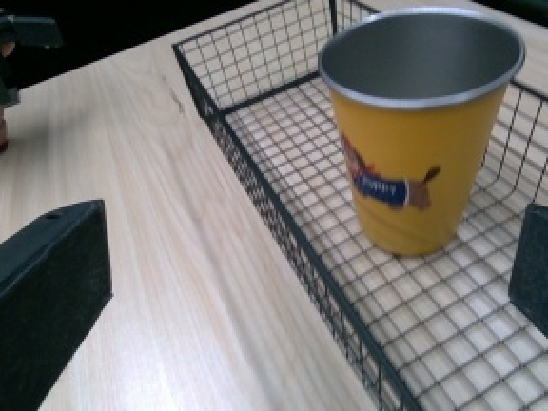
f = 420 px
**Question:** How long is the yellow cup?
**Answer:** 4.6 in.

